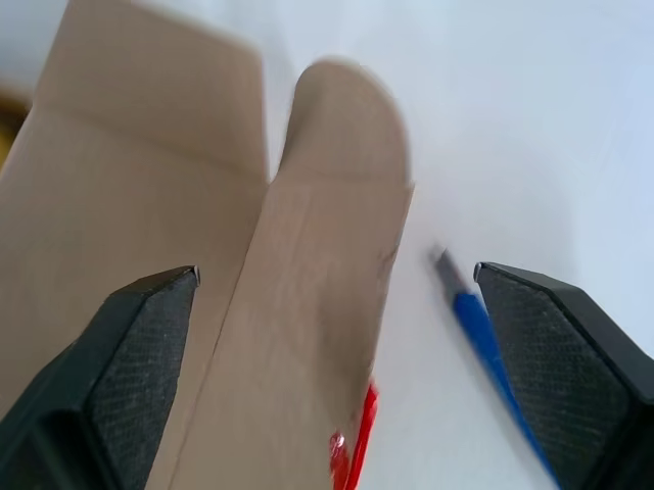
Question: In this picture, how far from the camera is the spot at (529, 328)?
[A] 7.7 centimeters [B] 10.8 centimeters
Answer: A

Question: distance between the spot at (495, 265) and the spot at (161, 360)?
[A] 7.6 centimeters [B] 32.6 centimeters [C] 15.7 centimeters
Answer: A

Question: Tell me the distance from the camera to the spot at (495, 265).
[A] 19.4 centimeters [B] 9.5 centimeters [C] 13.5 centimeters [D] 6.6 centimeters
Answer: B

